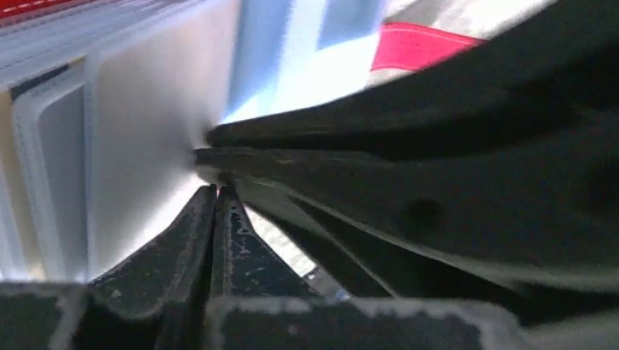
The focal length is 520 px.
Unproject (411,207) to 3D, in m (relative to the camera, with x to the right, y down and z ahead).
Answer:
(0.018, 0.006, 0.096)

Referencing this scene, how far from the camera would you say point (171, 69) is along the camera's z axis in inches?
4.70

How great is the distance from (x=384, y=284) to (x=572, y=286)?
52 millimetres

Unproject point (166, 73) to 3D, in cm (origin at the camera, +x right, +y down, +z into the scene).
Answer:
(-3.4, -2.4, 11.8)

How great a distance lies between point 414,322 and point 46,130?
3.25 inches

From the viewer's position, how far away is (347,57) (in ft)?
0.583

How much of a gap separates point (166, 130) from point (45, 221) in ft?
0.122

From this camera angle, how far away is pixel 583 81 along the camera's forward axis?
84 mm

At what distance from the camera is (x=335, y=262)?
14.4 centimetres

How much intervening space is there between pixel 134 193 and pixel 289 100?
2.60 inches

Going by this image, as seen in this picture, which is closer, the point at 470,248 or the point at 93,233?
the point at 470,248

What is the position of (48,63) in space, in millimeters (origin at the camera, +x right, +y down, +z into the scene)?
(-50, -21, 93)

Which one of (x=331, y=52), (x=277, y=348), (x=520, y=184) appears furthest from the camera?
(x=331, y=52)

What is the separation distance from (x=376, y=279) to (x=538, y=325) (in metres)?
0.042

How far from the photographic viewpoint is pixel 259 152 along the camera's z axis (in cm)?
13.1

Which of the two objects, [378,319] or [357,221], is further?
[357,221]

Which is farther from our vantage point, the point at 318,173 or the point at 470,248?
the point at 318,173

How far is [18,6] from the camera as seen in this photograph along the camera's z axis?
0.320 feet

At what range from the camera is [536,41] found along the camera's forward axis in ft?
0.299

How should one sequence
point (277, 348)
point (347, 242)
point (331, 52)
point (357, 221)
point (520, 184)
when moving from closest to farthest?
point (277, 348) → point (520, 184) → point (357, 221) → point (347, 242) → point (331, 52)

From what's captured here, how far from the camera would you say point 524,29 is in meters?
0.095

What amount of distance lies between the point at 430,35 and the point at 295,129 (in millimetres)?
106

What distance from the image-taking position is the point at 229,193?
0.134m
